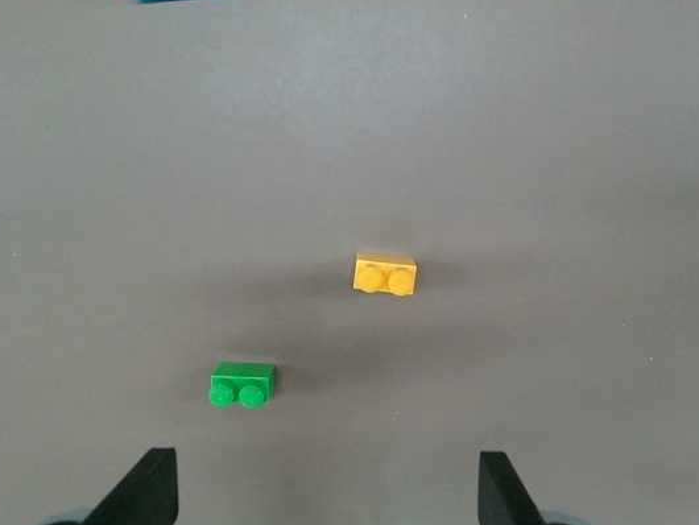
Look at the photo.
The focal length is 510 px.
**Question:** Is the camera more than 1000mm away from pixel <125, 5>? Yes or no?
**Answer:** No.

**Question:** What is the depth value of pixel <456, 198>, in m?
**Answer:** ~0.542m.

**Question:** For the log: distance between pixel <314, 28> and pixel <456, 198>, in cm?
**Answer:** ~22.4cm.

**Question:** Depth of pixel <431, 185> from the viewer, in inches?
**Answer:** ~21.2in.

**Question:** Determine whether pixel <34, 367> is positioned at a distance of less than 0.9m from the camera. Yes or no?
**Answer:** Yes.

